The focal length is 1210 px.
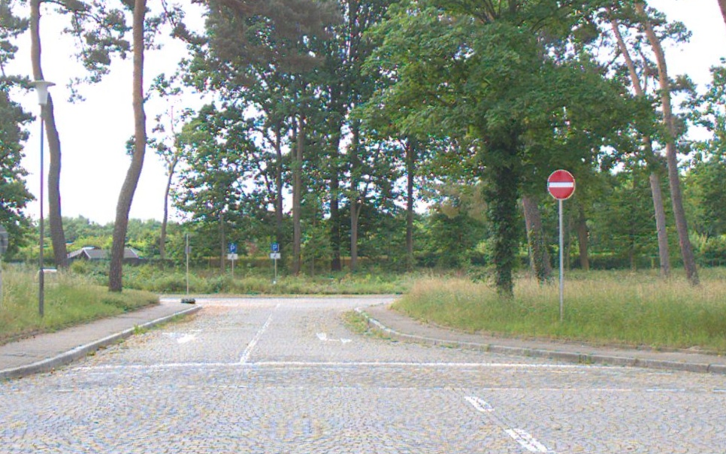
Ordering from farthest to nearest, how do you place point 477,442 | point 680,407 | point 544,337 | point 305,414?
point 544,337, point 680,407, point 305,414, point 477,442

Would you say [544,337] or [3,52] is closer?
[544,337]

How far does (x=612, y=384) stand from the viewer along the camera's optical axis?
52.8 ft

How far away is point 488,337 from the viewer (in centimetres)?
2588

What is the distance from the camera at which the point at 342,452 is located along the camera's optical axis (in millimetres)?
9895

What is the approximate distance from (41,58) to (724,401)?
4232cm

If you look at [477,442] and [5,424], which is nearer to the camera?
[477,442]

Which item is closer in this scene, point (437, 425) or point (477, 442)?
point (477, 442)

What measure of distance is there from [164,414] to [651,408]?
520 centimetres

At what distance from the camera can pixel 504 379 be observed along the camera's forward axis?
16922mm

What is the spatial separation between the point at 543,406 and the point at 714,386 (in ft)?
11.6

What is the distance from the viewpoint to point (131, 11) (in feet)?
154

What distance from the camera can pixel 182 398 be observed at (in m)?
13.6

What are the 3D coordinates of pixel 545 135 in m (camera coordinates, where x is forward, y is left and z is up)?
(32.84, -4.91, 2.34)

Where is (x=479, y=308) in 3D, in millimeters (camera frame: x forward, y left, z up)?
(28779, -2781, -1853)

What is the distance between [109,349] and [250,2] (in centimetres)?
2139

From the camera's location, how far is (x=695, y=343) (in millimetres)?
21383

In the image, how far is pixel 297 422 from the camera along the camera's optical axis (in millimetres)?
11682

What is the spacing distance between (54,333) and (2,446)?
16706 millimetres

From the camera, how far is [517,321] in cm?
2612

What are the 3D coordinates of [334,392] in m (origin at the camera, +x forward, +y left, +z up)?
(14.41, 0.33, -1.88)

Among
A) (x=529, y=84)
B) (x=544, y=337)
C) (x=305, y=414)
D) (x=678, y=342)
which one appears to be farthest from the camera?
(x=529, y=84)

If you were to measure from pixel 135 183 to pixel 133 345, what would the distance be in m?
22.3
